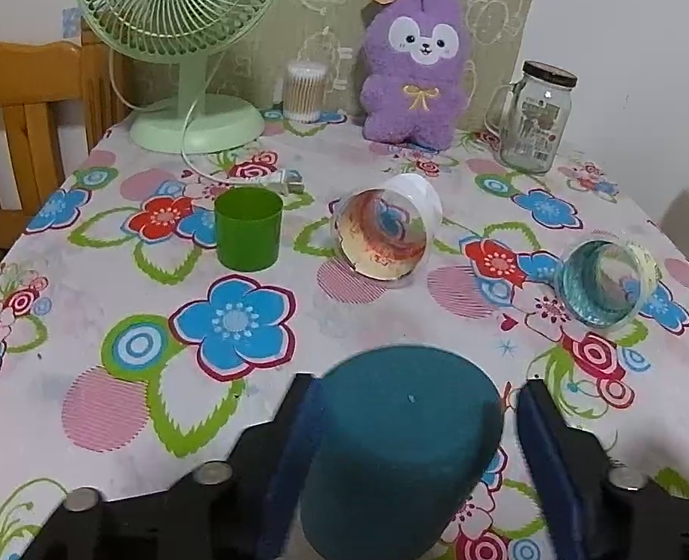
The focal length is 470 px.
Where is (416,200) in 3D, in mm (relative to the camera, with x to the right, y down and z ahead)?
(52, -58, 330)

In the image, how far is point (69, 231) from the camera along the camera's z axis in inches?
14.22

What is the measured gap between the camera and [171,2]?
1.178 feet

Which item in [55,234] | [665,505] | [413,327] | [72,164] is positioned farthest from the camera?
[72,164]

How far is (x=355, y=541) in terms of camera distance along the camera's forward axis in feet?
0.504

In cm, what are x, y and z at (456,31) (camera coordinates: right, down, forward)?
(13.7, -32.6, 53.2)

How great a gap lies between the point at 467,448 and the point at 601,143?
30.17 inches

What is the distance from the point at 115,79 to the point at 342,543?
0.619 m

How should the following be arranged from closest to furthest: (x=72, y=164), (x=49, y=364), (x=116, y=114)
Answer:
(x=49, y=364) < (x=116, y=114) < (x=72, y=164)

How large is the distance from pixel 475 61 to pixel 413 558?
647 millimetres

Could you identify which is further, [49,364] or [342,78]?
[342,78]

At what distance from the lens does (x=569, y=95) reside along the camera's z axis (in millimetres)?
506

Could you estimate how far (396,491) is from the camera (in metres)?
0.121

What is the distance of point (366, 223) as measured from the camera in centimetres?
38.5

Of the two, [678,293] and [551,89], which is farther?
[551,89]

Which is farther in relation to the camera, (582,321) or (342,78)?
(342,78)

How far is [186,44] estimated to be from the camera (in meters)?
0.408

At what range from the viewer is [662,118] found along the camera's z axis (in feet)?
2.189

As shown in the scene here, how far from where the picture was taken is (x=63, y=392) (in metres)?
0.239

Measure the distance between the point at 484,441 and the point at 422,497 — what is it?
0.025 meters

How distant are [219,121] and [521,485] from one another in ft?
1.611

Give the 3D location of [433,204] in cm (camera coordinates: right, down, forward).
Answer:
(6.9, -5.9, 35.5)

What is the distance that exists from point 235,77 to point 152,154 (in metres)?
0.199
